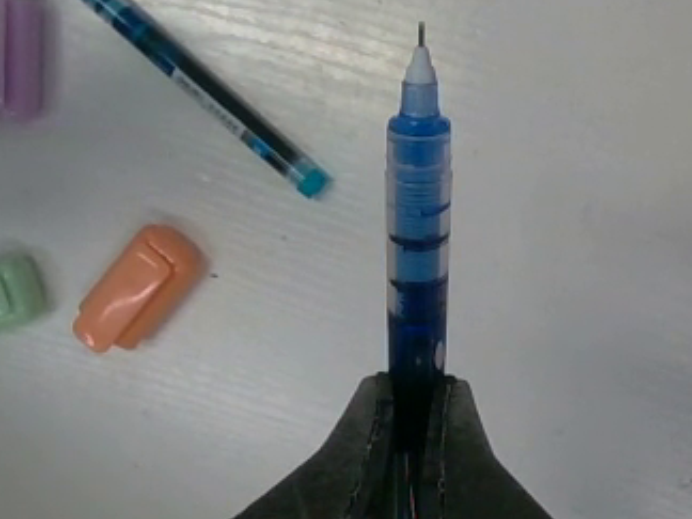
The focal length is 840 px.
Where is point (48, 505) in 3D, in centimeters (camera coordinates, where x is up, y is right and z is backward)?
(-9.0, -10.8, -31.9)

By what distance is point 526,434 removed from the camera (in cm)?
27.8

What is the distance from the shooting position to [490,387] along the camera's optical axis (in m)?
0.28

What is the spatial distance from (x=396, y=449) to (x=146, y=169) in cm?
20.8

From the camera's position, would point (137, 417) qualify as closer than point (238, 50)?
No

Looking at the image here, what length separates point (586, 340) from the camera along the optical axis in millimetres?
269

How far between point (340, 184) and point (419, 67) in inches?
6.34

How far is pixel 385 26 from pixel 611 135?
8.0 cm

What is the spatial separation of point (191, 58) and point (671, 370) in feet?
0.62

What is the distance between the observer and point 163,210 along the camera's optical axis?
29.4cm

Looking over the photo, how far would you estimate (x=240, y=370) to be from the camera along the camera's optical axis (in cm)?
29.6

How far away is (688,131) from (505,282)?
0.248 ft

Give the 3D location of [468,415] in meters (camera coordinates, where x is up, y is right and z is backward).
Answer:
(-0.023, 0.018, -0.121)

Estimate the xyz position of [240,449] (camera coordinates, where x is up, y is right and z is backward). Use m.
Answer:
(-0.067, -0.037, -0.300)

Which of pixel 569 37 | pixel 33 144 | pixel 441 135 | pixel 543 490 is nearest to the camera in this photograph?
pixel 441 135

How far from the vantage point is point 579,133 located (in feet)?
0.86

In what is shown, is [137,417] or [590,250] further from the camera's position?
[137,417]

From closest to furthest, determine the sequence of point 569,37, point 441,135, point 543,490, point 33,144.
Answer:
point 441,135 < point 569,37 < point 543,490 < point 33,144

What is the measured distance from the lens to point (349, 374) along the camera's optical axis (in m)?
0.29

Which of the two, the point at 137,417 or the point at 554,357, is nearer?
the point at 554,357

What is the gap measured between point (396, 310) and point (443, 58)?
154mm

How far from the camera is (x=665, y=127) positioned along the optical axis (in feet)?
0.84

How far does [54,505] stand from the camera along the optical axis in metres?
0.32
